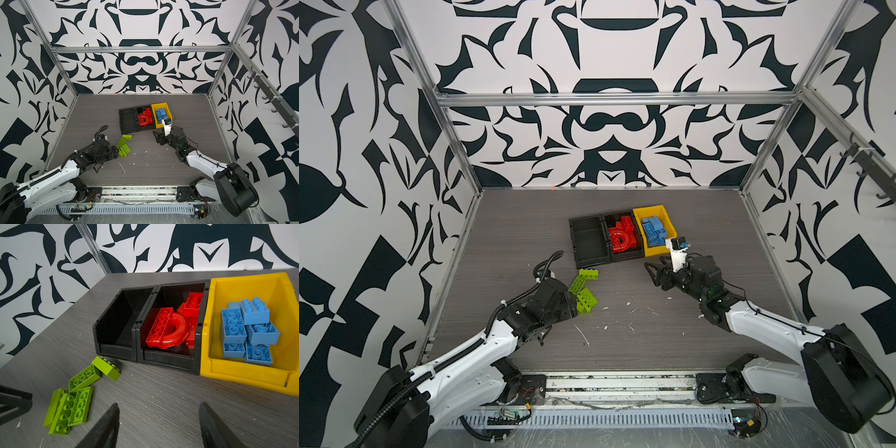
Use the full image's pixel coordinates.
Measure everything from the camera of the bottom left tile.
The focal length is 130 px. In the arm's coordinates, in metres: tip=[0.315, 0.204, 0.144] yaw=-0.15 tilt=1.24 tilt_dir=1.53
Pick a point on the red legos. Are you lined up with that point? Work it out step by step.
Red legos: at (169, 329)
Where the gripper would land, going straight down: (187, 434)
Error right in the image ≈ -0.005 m
Error up in the image ≈ 0.169 m
Image right, in the arm's axes = (cos(yaw), sin(yaw)) = (cos(-0.15), sin(-0.15)) = (0.989, -0.149)
Image up, in the arm's axes = (-sin(yaw), cos(yaw)) = (0.149, 0.989)
Move = error right × image right + error up × image up = -0.005 × (0.989, -0.149) + 0.169 × (0.149, 0.989) = (0.020, 0.168) m
New position = tip + move = (0.315, 0.204) + (0.020, 0.168) = (0.335, 0.372) m
Distance to move = √(0.020² + 0.168²) = 0.169 m
Lined up (within 0.02 m)? 0.169 ≥ 0.02, so no
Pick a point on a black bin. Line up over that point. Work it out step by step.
Black bin: at (114, 350)
Where the gripper would land, going straight down: (187, 434)
Error right in the image ≈ -0.131 m
Error up in the image ≈ 0.144 m
Image right, in the arm's axes = (cos(yaw), sin(yaw)) = (cos(-0.15), sin(-0.15)) = (0.989, -0.149)
Image up, in the arm's axes = (-sin(yaw), cos(yaw)) = (0.149, 0.989)
Move = error right × image right + error up × image up = -0.131 × (0.989, -0.149) + 0.144 × (0.149, 0.989) = (-0.108, 0.162) m
New position = tip + move = (0.315, 0.204) + (-0.108, 0.162) = (0.207, 0.366) m
Distance to move = √((-0.108)² + 0.162²) = 0.195 m
Lined up already (within 0.02 m)? 0.195 ≥ 0.02, so no
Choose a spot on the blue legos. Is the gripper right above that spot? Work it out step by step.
Blue legos: at (263, 338)
Where the gripper would land, going straight down: (187, 434)
Error right in the image ≈ 0.136 m
Error up in the image ≈ 0.095 m
Image right, in the arm's axes = (cos(yaw), sin(yaw)) = (cos(-0.15), sin(-0.15)) = (0.989, -0.149)
Image up, in the arm's axes = (-sin(yaw), cos(yaw)) = (0.149, 0.989)
Move = error right × image right + error up × image up = 0.136 × (0.989, -0.149) + 0.095 × (0.149, 0.989) = (0.149, 0.074) m
New position = tip + move = (0.315, 0.204) + (0.149, 0.074) = (0.464, 0.278) m
Distance to move = √(0.149² + 0.074²) = 0.166 m
Lined up (within 0.02 m)? 0.166 ≥ 0.02, so no
